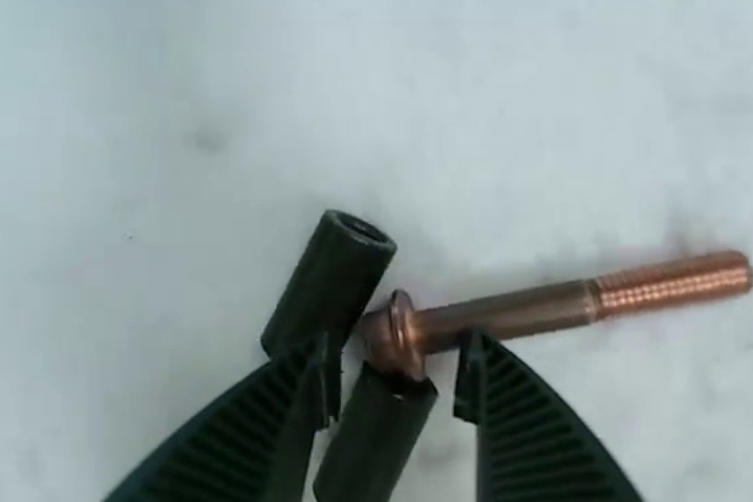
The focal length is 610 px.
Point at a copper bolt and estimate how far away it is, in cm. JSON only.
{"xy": [557, 304], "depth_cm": 12.9}
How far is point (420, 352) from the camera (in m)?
0.14
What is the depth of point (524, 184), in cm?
13.1
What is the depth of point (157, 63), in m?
0.16
